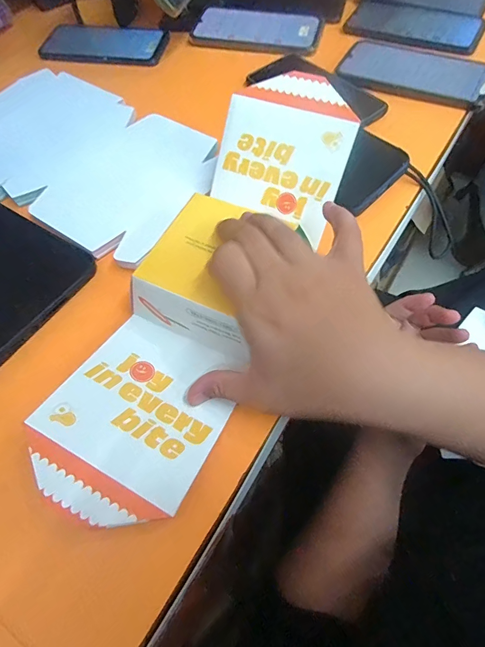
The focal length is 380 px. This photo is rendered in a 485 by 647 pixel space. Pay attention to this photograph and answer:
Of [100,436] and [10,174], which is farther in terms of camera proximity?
[10,174]

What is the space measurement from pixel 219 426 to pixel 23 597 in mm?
148

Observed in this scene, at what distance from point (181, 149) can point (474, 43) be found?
1.256 ft

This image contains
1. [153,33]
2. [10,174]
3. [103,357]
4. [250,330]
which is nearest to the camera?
[250,330]

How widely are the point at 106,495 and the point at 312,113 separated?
0.301 m

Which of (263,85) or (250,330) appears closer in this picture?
(250,330)

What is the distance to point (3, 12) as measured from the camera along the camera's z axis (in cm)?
54.0

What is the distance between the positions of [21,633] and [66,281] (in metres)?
0.240

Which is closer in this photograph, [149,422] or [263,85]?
[149,422]

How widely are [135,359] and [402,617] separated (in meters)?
0.295

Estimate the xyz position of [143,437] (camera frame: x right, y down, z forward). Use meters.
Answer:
(-0.063, 0.072, 0.239)

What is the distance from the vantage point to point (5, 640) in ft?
0.670

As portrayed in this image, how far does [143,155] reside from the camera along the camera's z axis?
0.397 meters

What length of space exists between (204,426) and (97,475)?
7.0 centimetres

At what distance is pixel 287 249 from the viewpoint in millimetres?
235

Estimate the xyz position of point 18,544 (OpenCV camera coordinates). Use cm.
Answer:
(-14.4, 14.2, 24.2)

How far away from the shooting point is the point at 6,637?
20.5 centimetres

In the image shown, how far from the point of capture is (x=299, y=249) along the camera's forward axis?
0.237 meters

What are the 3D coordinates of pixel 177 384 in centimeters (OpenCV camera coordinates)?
(-4.6, 4.4, 27.0)

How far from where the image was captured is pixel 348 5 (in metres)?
0.522

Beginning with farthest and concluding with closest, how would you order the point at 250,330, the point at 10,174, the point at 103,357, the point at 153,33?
the point at 153,33 > the point at 10,174 > the point at 103,357 > the point at 250,330

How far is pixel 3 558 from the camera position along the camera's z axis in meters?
0.235

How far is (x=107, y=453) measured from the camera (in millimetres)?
229
